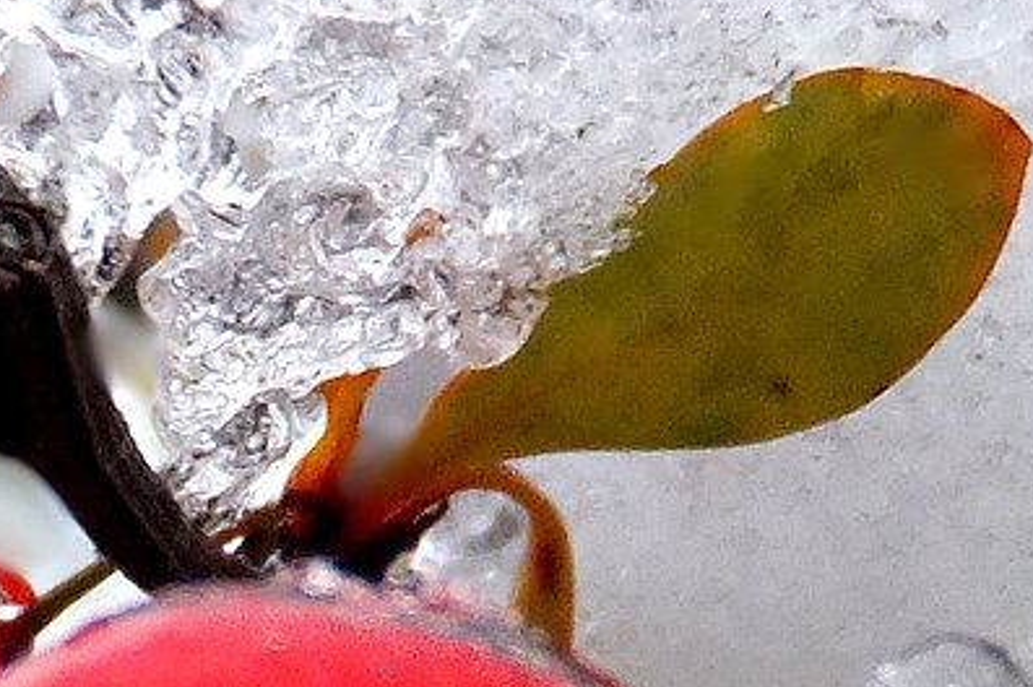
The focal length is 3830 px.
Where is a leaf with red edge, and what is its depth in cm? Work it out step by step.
Location: (750, 282)
Edge pixels: (365, 506), (1021, 128)
Span in the image = √((1021 - 365)² + (506 - 128)²) = 757 px
Real span ≈ 1.1 cm
Depth = focal length × real span / span in the image = 3830 × 1.1 / 757 = 5.6 cm
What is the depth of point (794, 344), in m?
0.057
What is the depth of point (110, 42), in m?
0.057
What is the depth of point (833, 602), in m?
0.061
